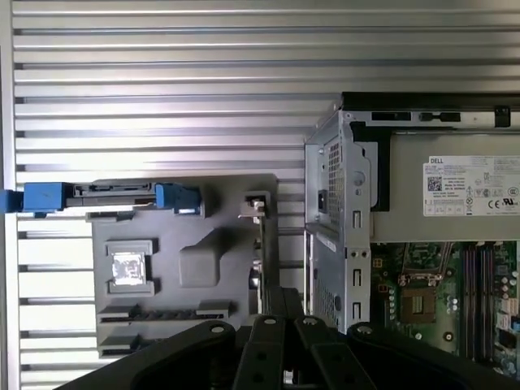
- How far should the jaws open to grab the small square silver processor chip? Report lengths in m.
- 0.036 metres
